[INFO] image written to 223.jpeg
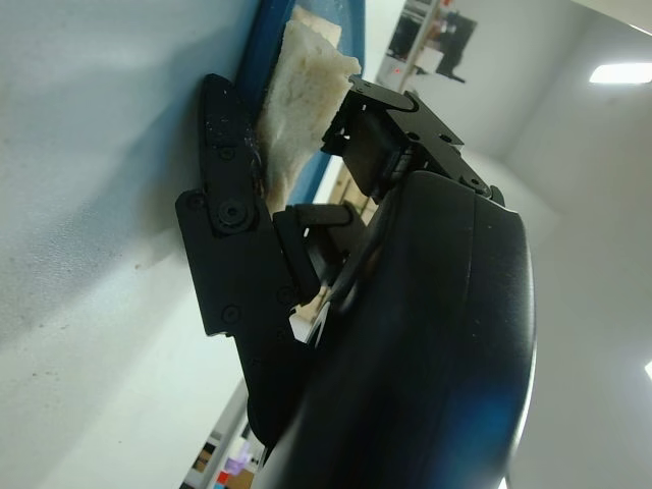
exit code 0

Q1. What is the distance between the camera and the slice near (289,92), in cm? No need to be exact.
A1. 10 centimeters

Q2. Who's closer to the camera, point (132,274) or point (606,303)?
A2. point (132,274)

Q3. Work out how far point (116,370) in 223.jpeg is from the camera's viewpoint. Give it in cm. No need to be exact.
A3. 13 centimeters

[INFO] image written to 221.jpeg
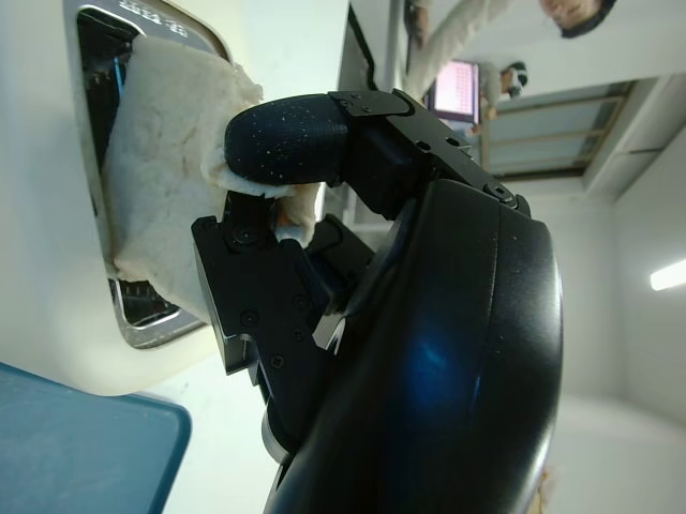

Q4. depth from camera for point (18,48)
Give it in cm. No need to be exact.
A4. 10 centimeters

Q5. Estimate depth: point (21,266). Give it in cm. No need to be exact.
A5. 10 centimeters

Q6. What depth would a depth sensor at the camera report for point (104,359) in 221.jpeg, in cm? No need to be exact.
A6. 12 centimeters

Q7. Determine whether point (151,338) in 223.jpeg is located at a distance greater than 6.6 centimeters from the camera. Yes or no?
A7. yes

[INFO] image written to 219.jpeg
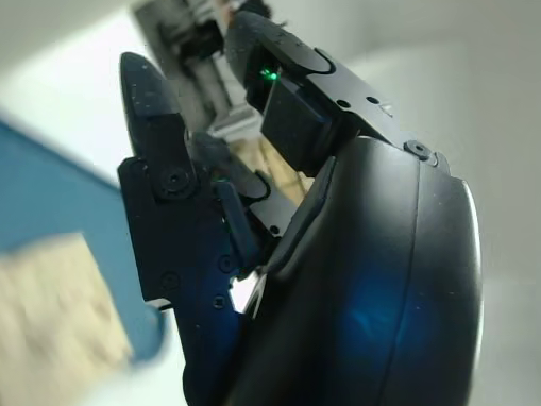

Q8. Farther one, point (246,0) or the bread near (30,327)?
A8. point (246,0)

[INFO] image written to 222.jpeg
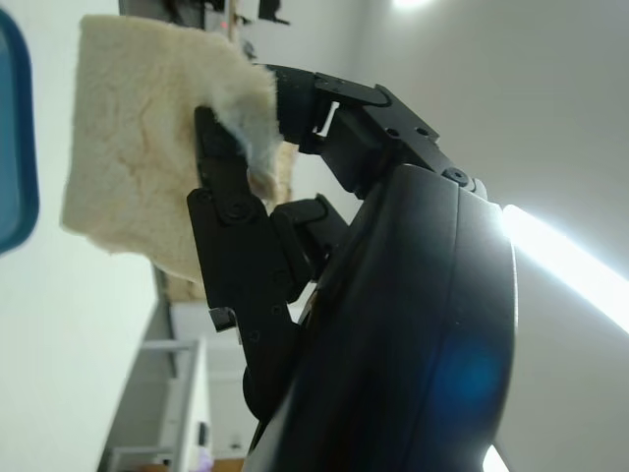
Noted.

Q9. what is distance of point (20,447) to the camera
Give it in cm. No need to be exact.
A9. 25 centimeters

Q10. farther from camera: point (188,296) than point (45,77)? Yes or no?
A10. yes

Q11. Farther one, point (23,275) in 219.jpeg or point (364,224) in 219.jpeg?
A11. point (23,275) in 219.jpeg

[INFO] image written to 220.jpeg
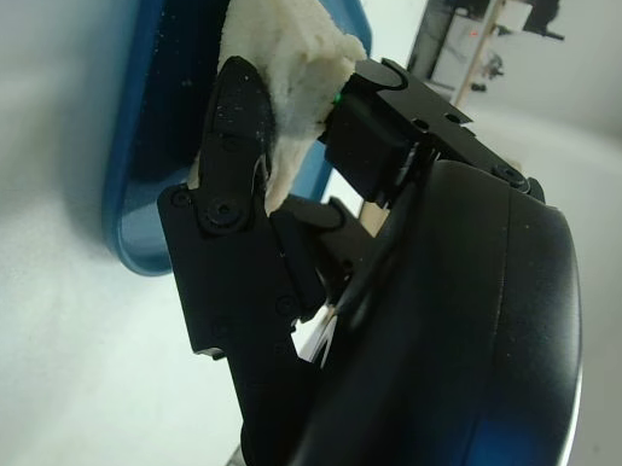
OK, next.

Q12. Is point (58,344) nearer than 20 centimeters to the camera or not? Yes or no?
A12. yes

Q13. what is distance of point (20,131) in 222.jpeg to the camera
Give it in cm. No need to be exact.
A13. 23 centimeters

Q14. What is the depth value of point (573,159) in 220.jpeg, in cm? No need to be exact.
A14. 324 centimeters

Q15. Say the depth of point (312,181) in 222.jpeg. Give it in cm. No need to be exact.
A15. 397 centimeters

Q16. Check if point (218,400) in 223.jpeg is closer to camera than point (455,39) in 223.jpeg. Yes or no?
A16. yes

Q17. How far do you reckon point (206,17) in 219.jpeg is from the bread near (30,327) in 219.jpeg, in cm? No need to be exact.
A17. 405 centimeters

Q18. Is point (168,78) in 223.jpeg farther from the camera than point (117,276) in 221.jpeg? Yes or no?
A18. no

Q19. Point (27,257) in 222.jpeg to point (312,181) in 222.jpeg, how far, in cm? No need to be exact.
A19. 379 centimeters

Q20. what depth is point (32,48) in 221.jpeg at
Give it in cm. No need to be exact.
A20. 10 centimeters

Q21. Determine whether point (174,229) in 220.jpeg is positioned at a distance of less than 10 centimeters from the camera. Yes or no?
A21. yes

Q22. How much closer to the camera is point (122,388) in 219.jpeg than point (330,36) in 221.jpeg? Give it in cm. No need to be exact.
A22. 43 centimeters

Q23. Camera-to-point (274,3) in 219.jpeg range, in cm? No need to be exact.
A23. 380 centimeters

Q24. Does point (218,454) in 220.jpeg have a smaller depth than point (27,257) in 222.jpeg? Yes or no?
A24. no

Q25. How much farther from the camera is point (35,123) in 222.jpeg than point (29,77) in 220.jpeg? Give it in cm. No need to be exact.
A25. 15 centimeters

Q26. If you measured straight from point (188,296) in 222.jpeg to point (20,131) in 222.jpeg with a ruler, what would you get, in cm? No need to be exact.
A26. 367 centimeters

